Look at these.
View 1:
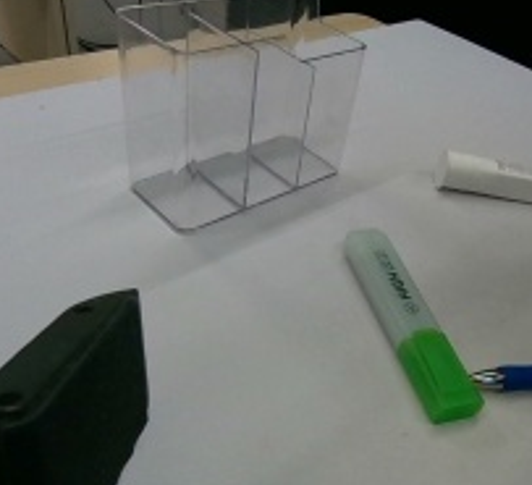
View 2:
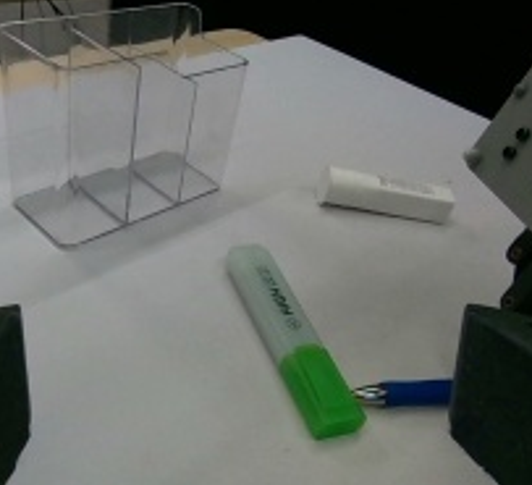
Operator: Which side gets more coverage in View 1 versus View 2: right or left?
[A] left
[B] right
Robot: A
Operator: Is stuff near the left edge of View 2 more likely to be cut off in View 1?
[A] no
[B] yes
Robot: A
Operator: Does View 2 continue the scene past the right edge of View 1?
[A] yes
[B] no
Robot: A
